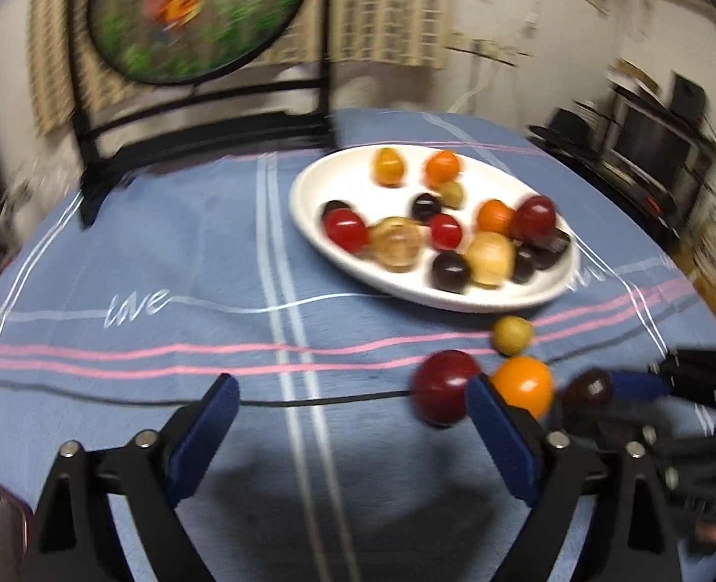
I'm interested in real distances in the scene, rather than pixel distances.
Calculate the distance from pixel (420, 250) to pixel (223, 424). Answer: 165 millimeters
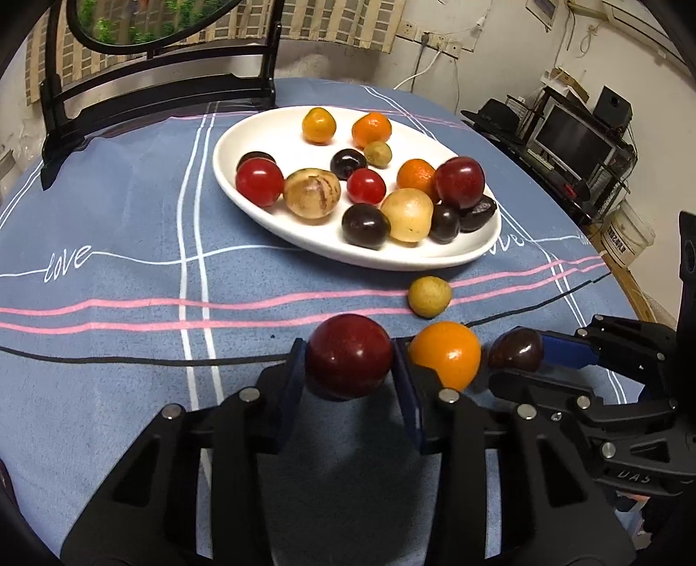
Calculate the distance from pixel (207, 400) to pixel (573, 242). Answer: 430 millimeters
